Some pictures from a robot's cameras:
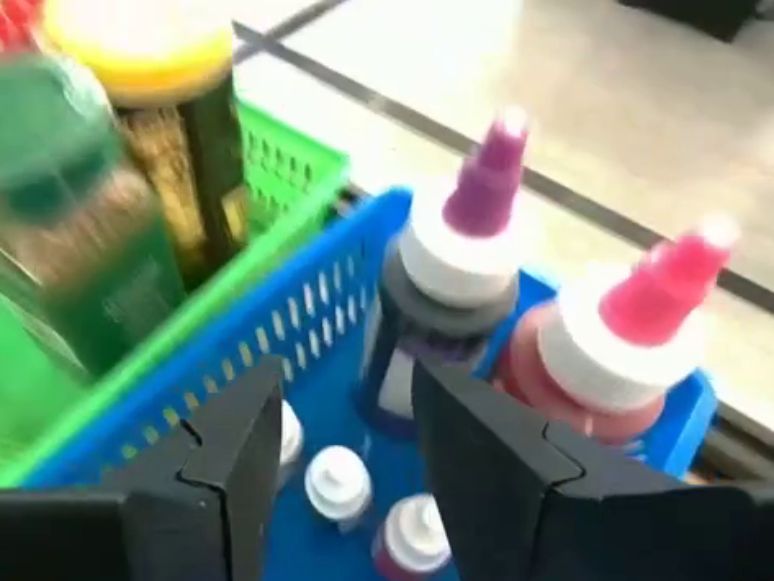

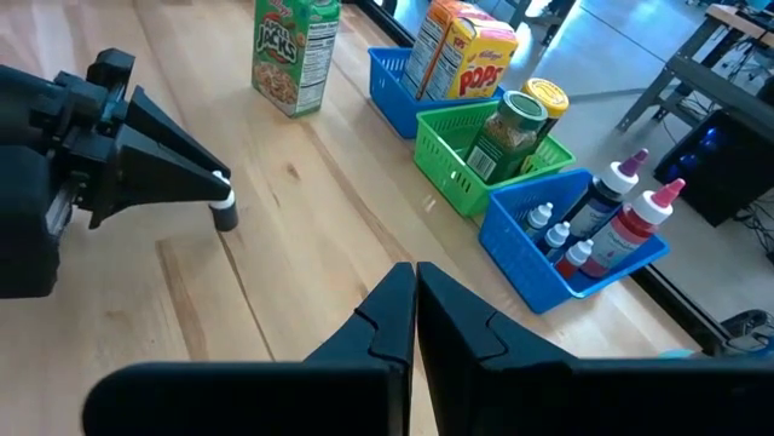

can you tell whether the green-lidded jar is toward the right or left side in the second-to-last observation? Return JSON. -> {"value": "left"}
